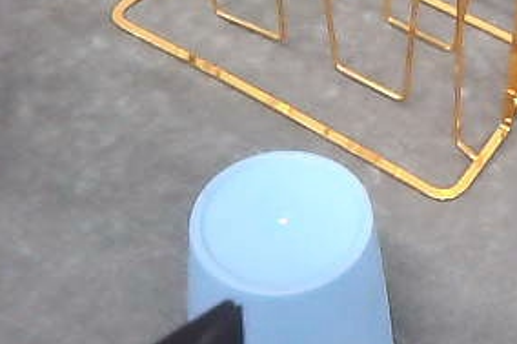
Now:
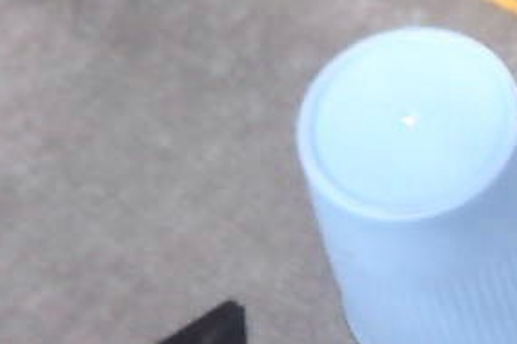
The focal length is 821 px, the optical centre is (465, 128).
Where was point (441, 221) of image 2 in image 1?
[303, 303]
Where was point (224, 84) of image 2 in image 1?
[89, 201]
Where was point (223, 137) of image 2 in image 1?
[84, 248]
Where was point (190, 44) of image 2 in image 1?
[58, 163]
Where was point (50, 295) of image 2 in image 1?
out of view
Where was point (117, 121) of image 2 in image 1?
out of view
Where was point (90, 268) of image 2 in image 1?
out of view
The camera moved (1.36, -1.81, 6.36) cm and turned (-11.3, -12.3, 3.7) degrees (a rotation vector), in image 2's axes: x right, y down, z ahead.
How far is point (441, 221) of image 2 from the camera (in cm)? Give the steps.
In image 1: (303, 303)
Lens distortion: small
Corrected for the turn = (303, 303) rotated by (11.3, 12.3, -3.7) degrees = (489, 140)
Parallax in y = 140 - 221 = -81 px
Pixels from centre = 140 - 128 = 12 px
Depth = (focal length * move down - pixels from centre * move ahead) / parallax = (821 * (-1.81) - 12 * 6.36) / (-81) = (-1486.01 - 76.32) / (-81) = -1562.33 / (-81) = 19.3 cm
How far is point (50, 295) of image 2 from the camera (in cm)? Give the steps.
In image 1: out of view, so can't triangulate
Depth: about 30.6 cm
